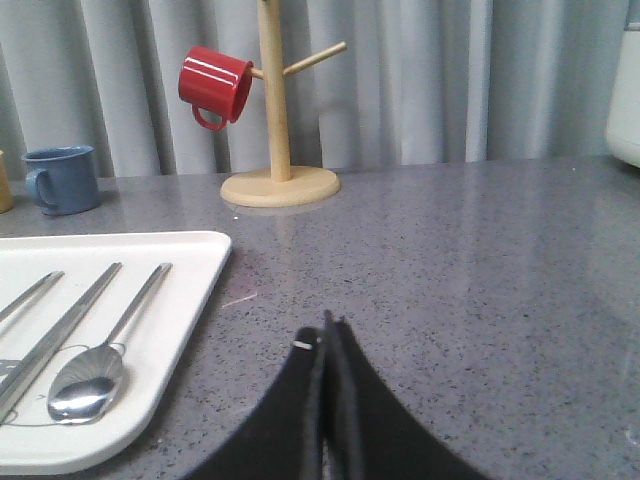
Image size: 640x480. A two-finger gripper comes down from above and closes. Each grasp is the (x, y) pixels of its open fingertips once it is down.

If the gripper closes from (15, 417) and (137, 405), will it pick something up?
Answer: No

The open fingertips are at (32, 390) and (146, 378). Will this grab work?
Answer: Yes

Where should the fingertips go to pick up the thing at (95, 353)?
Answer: [[41, 384], [142, 382]]

